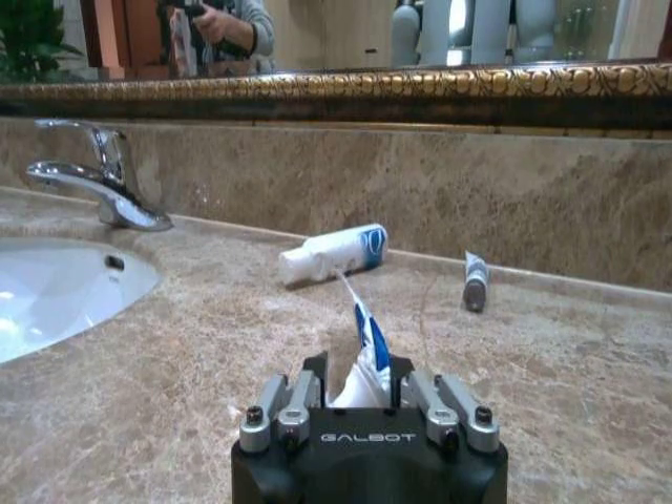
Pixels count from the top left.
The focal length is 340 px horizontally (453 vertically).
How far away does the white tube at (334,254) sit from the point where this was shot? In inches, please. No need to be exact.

15 inches

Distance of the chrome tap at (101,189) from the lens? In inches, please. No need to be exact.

21 inches

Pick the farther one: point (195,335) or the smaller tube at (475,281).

The smaller tube at (475,281)

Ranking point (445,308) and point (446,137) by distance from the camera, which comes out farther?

Point (446,137)

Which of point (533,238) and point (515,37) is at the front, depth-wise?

Point (533,238)

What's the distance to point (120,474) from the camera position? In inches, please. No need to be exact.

7 inches

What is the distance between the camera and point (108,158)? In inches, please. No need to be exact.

21 inches

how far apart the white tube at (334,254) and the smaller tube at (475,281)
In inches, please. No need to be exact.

6 inches

